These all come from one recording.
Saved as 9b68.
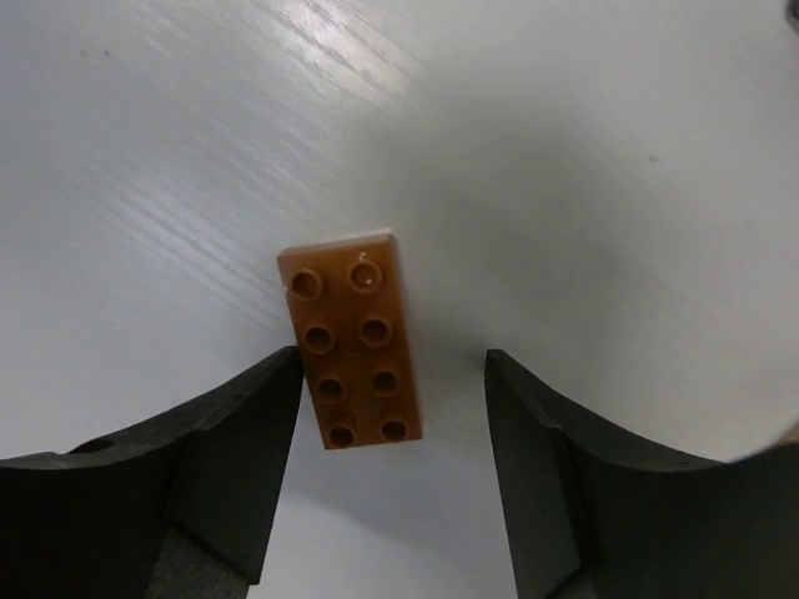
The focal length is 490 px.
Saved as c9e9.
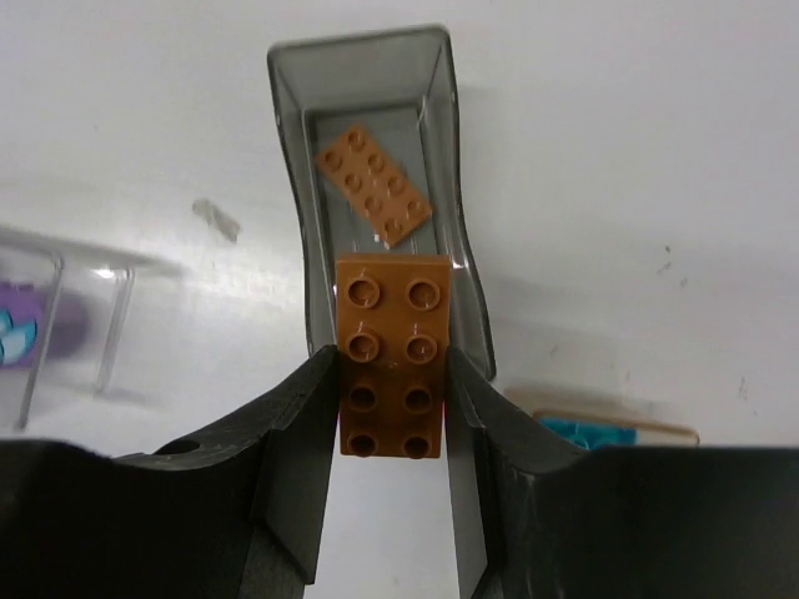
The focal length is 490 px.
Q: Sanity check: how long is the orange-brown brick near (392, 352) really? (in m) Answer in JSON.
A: {"value_m": 0.058}
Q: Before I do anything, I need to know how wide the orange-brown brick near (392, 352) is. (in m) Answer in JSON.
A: {"value_m": 0.029}
